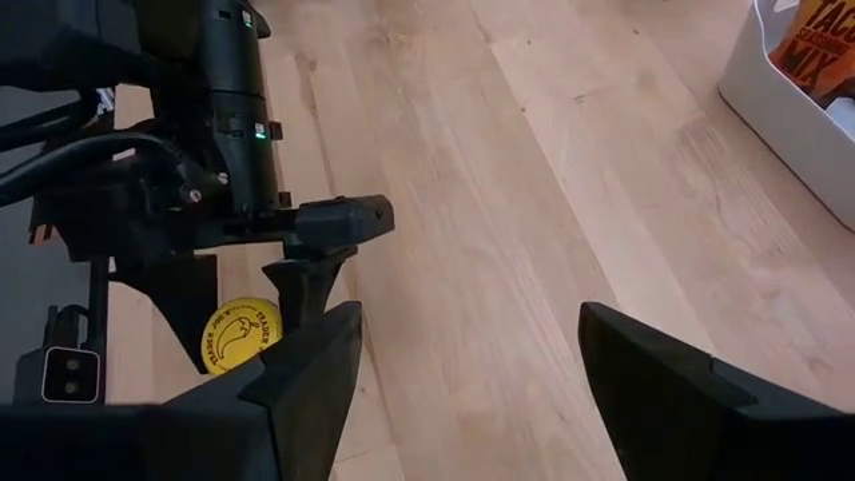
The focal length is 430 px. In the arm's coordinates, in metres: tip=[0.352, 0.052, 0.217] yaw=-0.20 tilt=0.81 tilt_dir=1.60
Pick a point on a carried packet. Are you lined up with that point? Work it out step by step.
Carried packet: at (811, 55)
Going straight down, the gripper lands at: (514, 393)
Error right in the picture ~ 0.228 m
Error up in the picture ~ 0.222 m
Picture right, in the arm's axes = (cos(yaw), sin(yaw)) = (cos(-0.20), sin(-0.20)) = (0.980, -0.199)
Picture up, in the arm's axes = (-sin(yaw), cos(yaw)) = (0.199, 0.980)
Move = error right * picture right + error up * picture up = 0.228 * (0.980, -0.199) + 0.222 * (0.199, 0.980) = (0.268, 0.172) m
Target = tip + move = (0.352, 0.052) + (0.268, 0.172) = (0.620, 0.224) m
Distance to move = sqrt(0.268**2 + 0.172**2) = 0.318 m
Lined up (within 0.02 m)? 0.318 >= 0.02, so no
